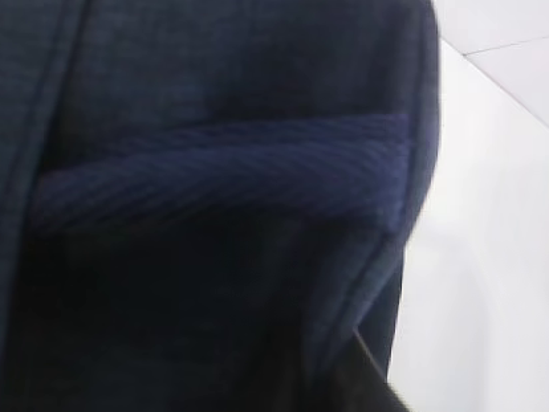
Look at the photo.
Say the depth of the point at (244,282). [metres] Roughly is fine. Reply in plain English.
0.12 meters from the camera.
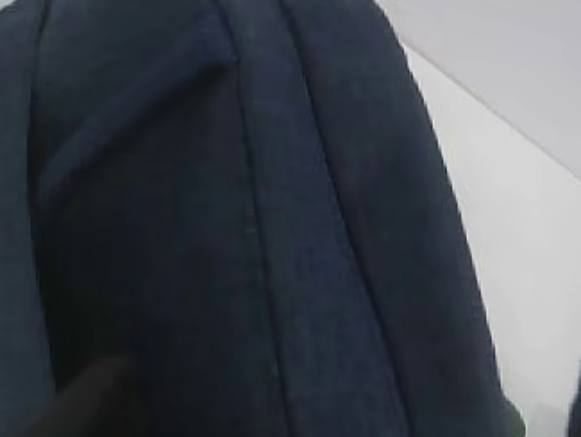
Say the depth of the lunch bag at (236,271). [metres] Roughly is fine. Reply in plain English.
0.22 meters from the camera.
